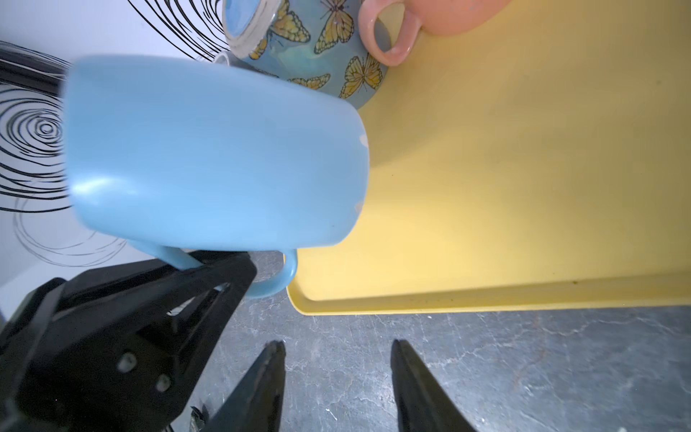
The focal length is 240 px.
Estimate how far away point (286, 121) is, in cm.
10.0
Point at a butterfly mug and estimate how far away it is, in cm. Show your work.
Location: (318, 56)
Endpoints: (233, 54), (369, 54)
Size in pixels = 369 - 233 = 136 px
Real size ≈ 10.3 cm
Distance from the camera = focal length * real size / size in pixels = 240 * 10.3 / 136 = 18.2 cm
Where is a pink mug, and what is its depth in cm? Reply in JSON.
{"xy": [456, 15], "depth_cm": 15.8}
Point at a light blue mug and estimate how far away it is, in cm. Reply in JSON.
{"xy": [209, 149], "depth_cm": 8.9}
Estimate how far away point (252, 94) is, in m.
0.097
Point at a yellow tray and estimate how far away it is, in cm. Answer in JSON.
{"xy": [524, 186], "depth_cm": 14.3}
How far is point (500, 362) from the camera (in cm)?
14.9
